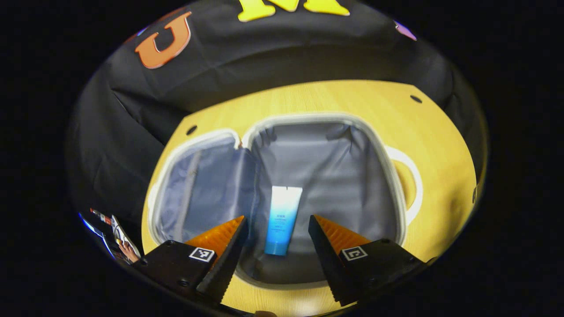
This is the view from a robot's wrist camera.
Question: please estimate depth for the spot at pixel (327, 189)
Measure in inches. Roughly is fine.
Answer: 8 inches

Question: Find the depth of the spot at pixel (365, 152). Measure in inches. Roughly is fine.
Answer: 7 inches

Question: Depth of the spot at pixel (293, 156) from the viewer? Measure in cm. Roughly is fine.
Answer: 24 centimetres

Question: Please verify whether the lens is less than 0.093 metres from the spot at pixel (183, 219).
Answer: No

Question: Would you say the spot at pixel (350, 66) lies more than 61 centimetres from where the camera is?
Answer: No

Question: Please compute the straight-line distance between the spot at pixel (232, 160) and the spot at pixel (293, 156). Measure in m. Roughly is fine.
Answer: 0.11 metres

